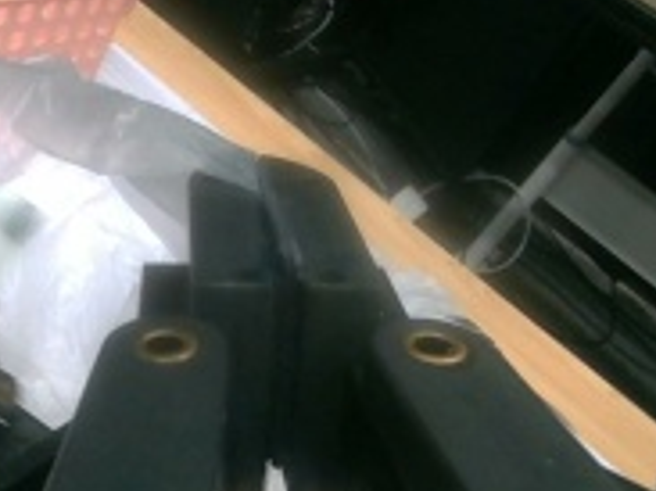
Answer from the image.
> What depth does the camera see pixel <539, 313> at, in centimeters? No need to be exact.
192
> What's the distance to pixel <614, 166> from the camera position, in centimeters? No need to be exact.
164
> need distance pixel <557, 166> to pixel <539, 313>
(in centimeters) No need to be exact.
41
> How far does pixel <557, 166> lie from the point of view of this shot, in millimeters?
1663
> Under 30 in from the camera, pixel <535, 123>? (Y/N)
N
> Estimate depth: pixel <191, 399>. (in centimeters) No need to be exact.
7
